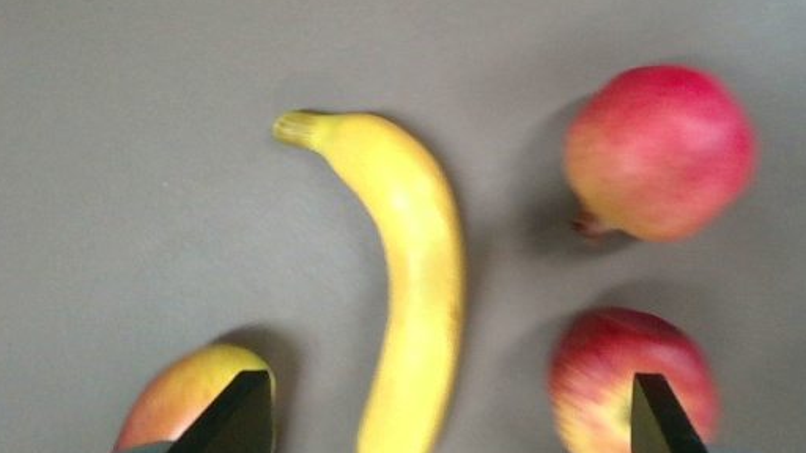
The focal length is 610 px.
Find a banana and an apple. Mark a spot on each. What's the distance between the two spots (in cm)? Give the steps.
Banana: at (375, 154), depth ≈ 27.8 cm
Apple: at (613, 343), depth ≈ 25.2 cm
Gap in the image plane ≈ 13.0 cm
Depth gap = 27.8 − 25.2 = 2.6 cm
Distance = √(gap in the image plane² + depth gap²) = √(13.0² + 2.6²) = 13.3 cm
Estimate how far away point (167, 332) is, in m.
0.315
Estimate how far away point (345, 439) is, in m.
0.315
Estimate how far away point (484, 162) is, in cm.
30.8
